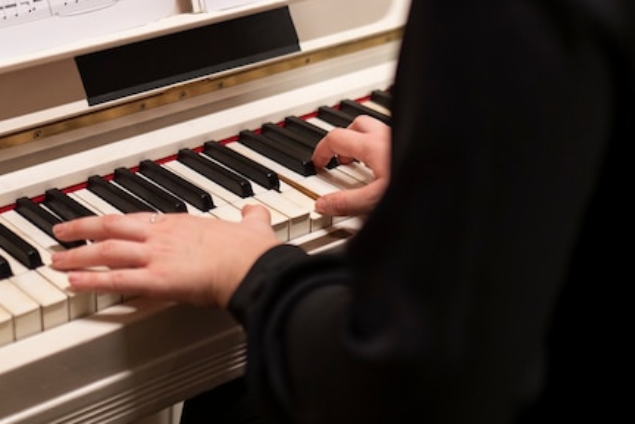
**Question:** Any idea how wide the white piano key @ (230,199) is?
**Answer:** About 0.02 m

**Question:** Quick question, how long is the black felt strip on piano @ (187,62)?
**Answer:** About 0.19 m

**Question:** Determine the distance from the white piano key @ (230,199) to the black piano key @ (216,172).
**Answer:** About 0.04 m

